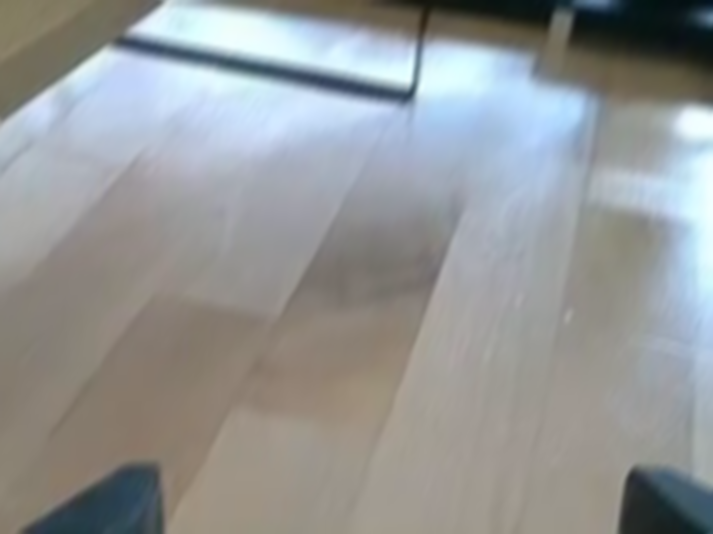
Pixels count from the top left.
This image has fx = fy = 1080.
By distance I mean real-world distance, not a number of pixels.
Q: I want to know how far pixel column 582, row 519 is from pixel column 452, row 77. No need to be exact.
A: My estimate is 30cm.
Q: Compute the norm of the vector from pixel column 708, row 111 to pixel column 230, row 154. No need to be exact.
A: Best guess: 24cm.
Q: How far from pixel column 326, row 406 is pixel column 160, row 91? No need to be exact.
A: Straight line: 24cm.
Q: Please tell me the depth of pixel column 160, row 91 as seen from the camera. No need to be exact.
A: Around 52cm.
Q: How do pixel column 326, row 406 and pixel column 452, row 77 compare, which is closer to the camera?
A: Pixel column 326, row 406 is in front.
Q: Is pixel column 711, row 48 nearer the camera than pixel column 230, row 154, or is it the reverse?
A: Pixel column 230, row 154 is nearer the lens.
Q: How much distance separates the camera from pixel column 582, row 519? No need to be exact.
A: Roughly 31cm.
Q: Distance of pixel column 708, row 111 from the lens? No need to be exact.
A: Close to 55cm.
